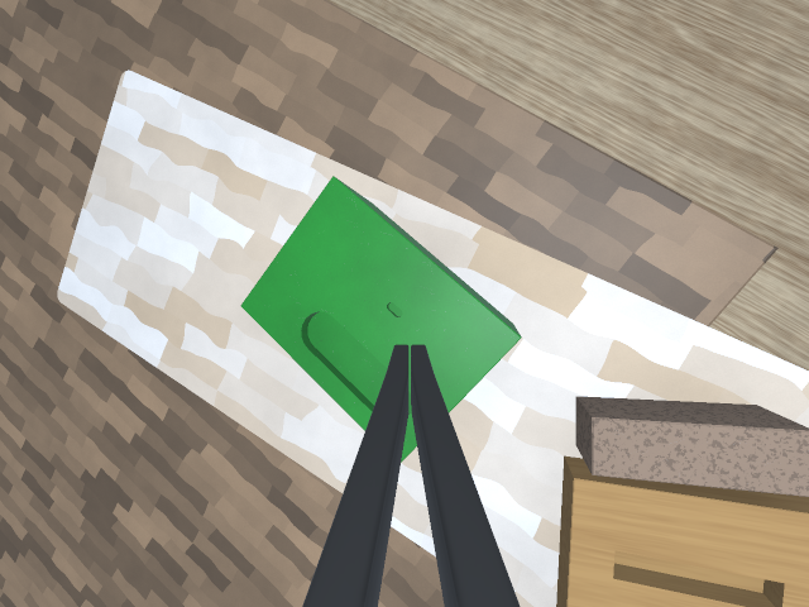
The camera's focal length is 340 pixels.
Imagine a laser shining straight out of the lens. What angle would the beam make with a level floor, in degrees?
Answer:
75°
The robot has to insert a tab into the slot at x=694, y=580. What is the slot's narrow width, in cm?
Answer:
1.6 cm
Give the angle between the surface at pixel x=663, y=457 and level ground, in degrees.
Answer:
0°
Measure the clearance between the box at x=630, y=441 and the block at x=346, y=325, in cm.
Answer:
5.7 cm
